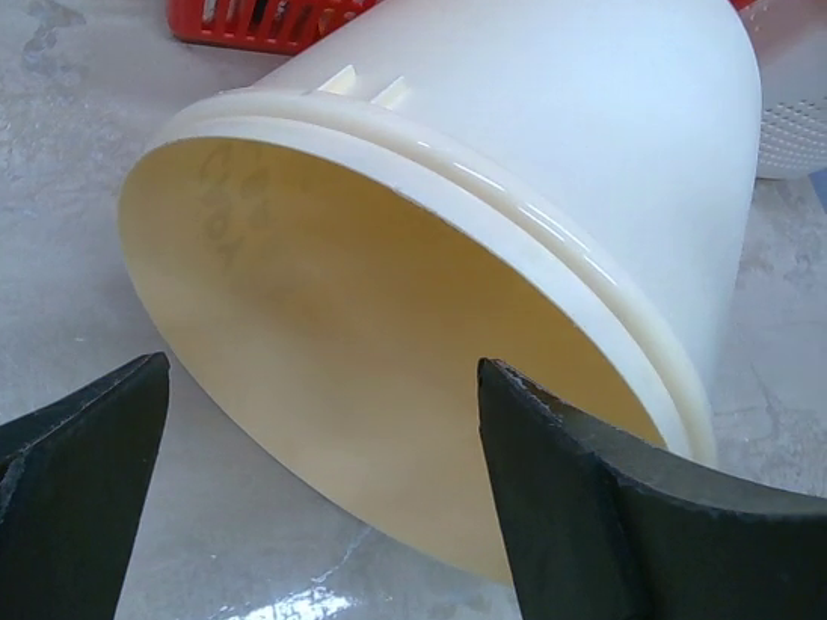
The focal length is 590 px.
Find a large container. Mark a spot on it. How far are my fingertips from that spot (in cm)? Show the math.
Where the fingertips would meet: pixel (321, 370), depth ≈ 14.8 cm
Large container: pixel (556, 103), depth ≈ 16.5 cm
Forward = object depth − fingertip depth = 16.5 − 14.8 = 1.7 cm
Right of the fingertips ≈ 6.5 cm
Down from the fingertips ≈ -7.2 cm
Straight-line distance = √(forward² + right² + down²) = √(1.7² + 6.5² + (-7.2)²) = 9.8 cm
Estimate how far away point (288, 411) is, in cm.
30.5
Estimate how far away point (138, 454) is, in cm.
12.6
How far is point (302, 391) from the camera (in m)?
0.302
